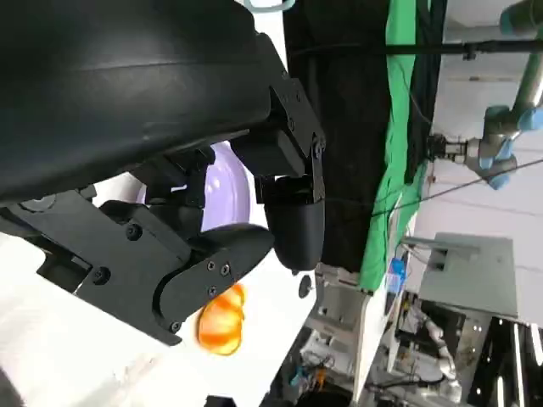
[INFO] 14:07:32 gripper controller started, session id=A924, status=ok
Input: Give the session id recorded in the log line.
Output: A924
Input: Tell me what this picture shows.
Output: A black robot gripper reaches over a white table holding a purple rounded dish and a shiny orange object, with a green cloth, another robot arm and lab equipment in the background, all seen sideways.
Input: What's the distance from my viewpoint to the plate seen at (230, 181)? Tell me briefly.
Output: Approximately 18.4 inches.
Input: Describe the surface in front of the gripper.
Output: It is a plain white tabletop, brightly lit in places.
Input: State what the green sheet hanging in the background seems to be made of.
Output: Fabric
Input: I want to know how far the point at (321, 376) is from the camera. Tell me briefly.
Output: Approximately 92.5 inches.
